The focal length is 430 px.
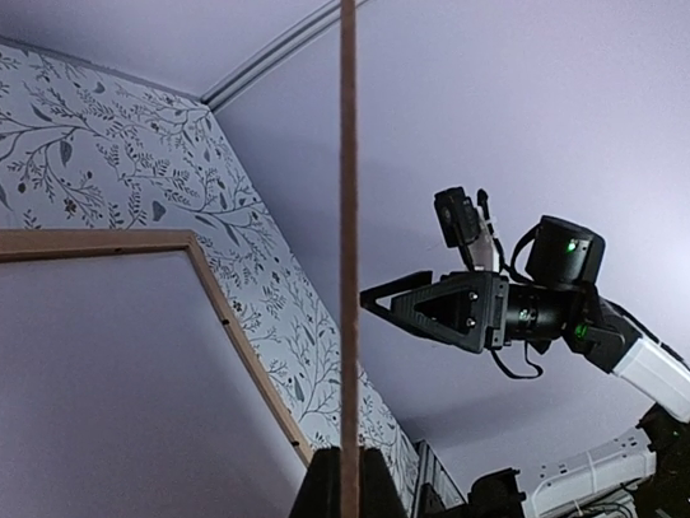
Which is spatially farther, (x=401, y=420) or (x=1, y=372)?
(x=401, y=420)

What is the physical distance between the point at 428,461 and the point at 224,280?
0.494m

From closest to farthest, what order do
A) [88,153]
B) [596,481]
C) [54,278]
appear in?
[54,278] → [88,153] → [596,481]

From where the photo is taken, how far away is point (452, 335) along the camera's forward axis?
0.331 meters

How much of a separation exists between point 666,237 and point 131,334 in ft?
2.572

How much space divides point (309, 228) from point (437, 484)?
0.499m

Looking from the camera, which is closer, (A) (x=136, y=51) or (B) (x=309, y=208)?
(A) (x=136, y=51)

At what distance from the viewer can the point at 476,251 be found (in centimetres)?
38.8

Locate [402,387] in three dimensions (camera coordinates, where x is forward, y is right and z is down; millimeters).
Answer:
(729, 100, 224)

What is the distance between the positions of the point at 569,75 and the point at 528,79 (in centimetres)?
7.4

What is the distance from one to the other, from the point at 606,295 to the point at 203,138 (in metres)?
0.699

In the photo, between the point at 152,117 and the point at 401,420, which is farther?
the point at 401,420

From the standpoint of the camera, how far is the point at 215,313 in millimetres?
389

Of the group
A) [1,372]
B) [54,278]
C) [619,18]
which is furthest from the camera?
[619,18]

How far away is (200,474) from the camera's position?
26.9cm

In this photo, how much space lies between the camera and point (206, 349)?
0.353m

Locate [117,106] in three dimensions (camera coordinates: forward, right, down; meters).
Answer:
(0.431, -0.262, -0.174)

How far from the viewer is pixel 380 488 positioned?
0.243 feet

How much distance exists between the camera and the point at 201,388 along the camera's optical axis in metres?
0.320

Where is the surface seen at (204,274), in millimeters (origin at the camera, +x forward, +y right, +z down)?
(396, -133, 15)

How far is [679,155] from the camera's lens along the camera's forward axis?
582 millimetres

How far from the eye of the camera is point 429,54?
25.61 inches

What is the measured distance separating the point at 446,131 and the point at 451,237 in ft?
1.085
